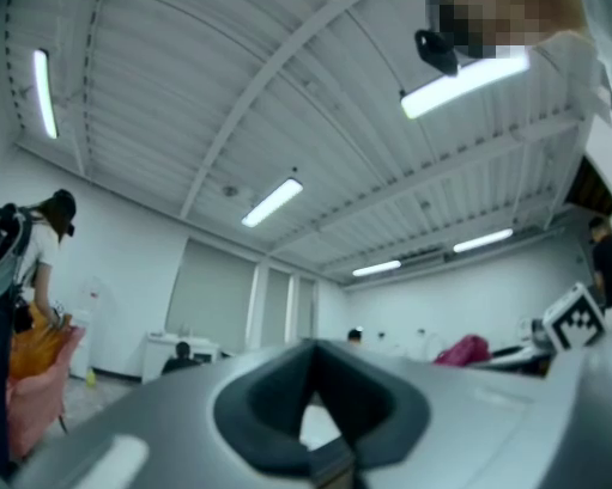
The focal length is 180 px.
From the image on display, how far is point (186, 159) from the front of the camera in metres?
1.92

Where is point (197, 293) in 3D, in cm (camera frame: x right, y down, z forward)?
(-189.6, 83.9, 279.8)

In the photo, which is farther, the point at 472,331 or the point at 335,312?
the point at 335,312

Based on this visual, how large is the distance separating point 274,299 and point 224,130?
10.908ft

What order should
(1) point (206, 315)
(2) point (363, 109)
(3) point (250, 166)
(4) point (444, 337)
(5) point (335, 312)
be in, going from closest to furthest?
(2) point (363, 109)
(3) point (250, 166)
(1) point (206, 315)
(4) point (444, 337)
(5) point (335, 312)

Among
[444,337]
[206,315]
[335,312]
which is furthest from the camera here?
[335,312]

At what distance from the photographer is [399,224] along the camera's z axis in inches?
114.88

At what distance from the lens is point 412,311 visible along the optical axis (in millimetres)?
4015

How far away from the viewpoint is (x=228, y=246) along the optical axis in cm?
343.7

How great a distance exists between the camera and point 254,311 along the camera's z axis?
3355 mm

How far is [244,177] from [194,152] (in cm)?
69.2

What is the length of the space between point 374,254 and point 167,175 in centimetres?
409.1

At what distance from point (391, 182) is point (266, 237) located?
2.50 metres

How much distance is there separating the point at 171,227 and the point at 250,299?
2.02 meters

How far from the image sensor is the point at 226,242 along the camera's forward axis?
11.311 feet

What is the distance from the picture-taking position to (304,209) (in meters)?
2.78

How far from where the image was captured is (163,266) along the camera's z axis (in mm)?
2493

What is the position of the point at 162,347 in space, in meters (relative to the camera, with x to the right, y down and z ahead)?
(-1.851, 1.296, 1.752)

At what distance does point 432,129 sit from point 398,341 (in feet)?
15.18

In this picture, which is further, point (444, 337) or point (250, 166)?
point (444, 337)

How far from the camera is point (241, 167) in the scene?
207.6cm

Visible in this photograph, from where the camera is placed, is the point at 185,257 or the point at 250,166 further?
the point at 185,257

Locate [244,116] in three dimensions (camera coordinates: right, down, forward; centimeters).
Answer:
(-59.1, -123.5, 148.9)
